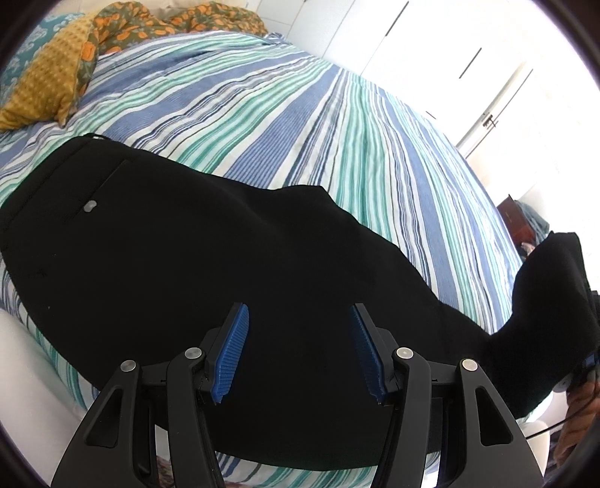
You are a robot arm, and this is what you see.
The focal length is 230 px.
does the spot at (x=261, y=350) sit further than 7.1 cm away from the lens Yes.
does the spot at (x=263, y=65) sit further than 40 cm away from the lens Yes.
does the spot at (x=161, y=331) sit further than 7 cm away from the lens Yes.
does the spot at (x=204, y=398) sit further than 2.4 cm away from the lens Yes.
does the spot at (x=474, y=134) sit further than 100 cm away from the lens Yes.
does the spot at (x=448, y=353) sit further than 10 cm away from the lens Yes.
